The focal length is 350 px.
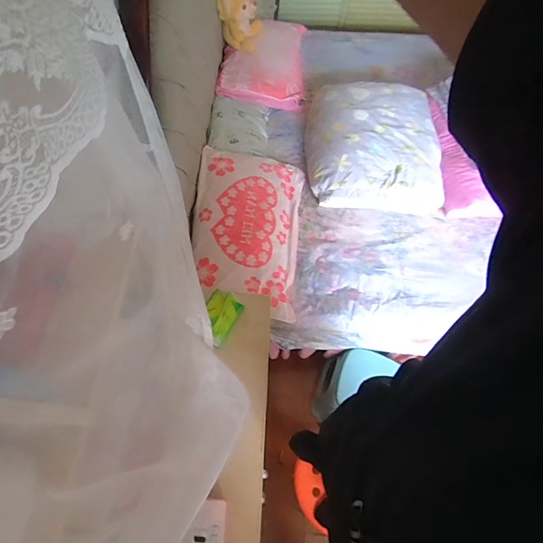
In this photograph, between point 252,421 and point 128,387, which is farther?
point 252,421

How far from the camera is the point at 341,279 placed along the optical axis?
1.38 m

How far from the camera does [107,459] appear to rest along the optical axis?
44.8 cm

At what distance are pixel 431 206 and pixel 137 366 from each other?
1366mm

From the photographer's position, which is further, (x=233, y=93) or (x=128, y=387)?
(x=233, y=93)

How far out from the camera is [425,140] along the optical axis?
4.848 feet

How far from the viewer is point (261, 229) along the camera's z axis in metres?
1.32

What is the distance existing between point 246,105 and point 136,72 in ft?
4.88

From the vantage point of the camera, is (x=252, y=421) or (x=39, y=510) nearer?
(x=39, y=510)

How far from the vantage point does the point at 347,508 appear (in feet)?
1.40

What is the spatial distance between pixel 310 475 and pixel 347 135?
4.209ft

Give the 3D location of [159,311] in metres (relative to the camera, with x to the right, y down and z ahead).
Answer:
(-0.180, 0.062, 0.561)

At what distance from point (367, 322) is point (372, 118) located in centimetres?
87.9

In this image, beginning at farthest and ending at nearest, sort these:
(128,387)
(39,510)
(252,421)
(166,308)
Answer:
(252,421) → (166,308) → (128,387) → (39,510)

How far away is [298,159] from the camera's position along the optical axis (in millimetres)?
1612

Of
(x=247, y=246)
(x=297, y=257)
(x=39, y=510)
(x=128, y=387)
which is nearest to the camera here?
(x=39, y=510)

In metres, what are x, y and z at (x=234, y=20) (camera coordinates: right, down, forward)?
(-0.188, -1.314, 1.666)

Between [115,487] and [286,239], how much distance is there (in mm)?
1074

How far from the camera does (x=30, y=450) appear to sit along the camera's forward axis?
0.40 meters

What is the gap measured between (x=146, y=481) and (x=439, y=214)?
4.793ft

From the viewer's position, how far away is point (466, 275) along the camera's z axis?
1416mm

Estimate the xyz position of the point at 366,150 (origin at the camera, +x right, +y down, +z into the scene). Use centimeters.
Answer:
(39.6, -51.3, 142.6)

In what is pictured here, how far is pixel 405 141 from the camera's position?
1.47 metres
